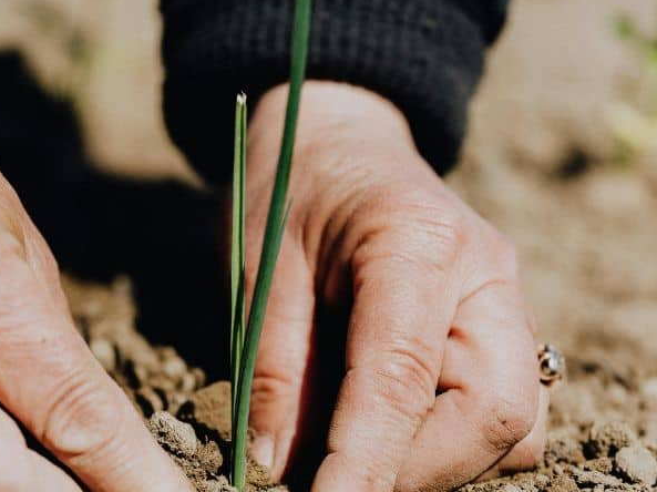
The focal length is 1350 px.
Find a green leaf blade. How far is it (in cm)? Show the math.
Pixel: (239, 270)
Opposite edges: (233, 482), (239, 93)
Span in the image = √((239 − 233)² + (482 − 93)²) = 389 px
Real span ≈ 9.2 cm
Distance = focal length × real span ÷ span in the image = 1350 × 9.2 ÷ 389 = 31.9 cm
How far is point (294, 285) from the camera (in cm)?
38.1
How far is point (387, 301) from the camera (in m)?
0.346
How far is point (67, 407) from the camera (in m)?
0.306
